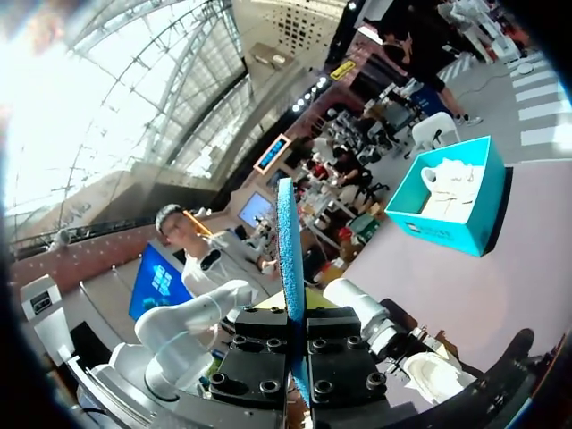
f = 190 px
In the comparison between the point at (350, 299) and the insole at pixel (291, 258), the closer to the camera is the insole at pixel (291, 258).
The estimated depth of the point at (428, 321) from the camera is 0.3 m.
Of the point at (239, 67) and the point at (399, 231), the camera is closer to the point at (399, 231).
The photo places the point at (209, 124) at a depth of 4.9 m.
The range from the camera to the point at (319, 148) is 3.4 m.
The point at (319, 148) lies at a distance from the insole at pixel (291, 258) of about 3.6 m.
